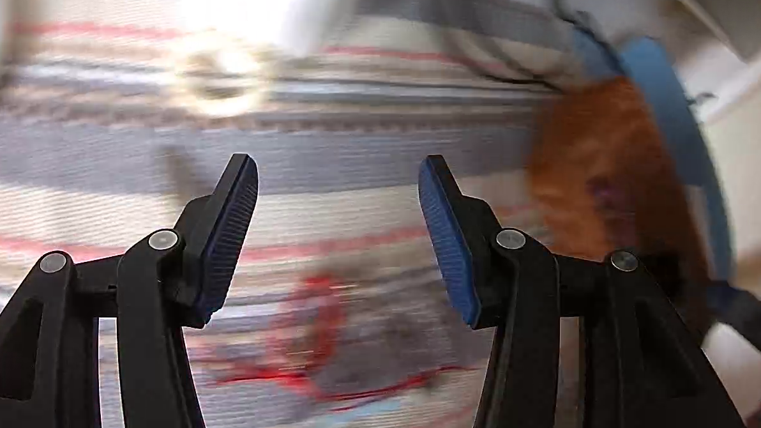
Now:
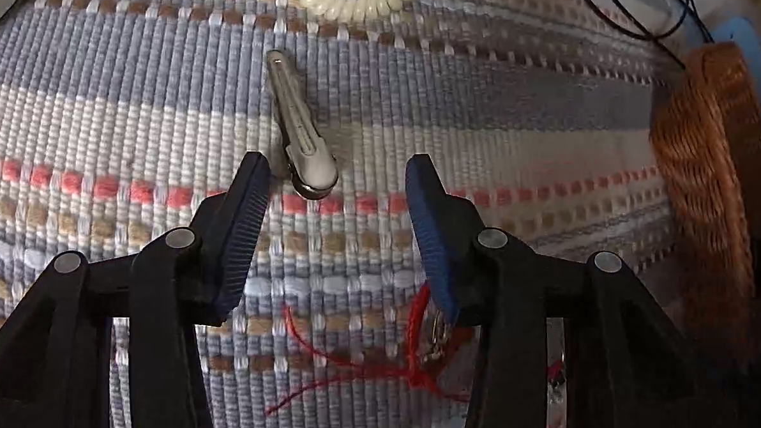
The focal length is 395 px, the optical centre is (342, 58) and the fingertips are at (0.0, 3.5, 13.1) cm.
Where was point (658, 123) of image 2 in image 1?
[535, 162]
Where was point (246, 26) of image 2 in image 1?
[154, 125]
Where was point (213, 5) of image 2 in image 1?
[127, 110]
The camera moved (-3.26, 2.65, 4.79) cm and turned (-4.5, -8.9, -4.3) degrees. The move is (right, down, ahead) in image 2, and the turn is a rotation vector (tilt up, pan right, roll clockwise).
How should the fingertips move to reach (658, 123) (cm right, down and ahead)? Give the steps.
Match in image 1: (535, 162)
Lens distortion: too large to triangulate
Depth by eye ~ 20.3 cm
Right of the camera ~ 21.5 cm
Down from the camera ~ 4.4 cm
From the fingertips = (right, down, depth) - fingertips = (21.5, 4.4, 20.3) - (0.0, 3.5, 13.1) = (21.5, 0.9, 7.2) cm
Would the fingertips close on that exact spot? no
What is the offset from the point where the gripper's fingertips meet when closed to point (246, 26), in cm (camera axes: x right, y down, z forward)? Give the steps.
Match in image 1: (154, 125)
Lens distortion: too large to triangulate
Depth by eye ~ 15.1 cm
Right of the camera = (x - centre x) * depth / focal length = (246 - 342) * 15.1 / 395 = -3.7 cm
Down from the camera = (y - centre y) * depth / focal length = (26 - 58) * 15.1 / 395 = -1.2 cm
From the fingertips = (right, down, depth) - fingertips = (-3.7, -1.2, 15.1) - (0.0, 3.5, 13.1) = (-3.7, -4.7, 2.0) cm
Would the fingertips close on that exact spot? no
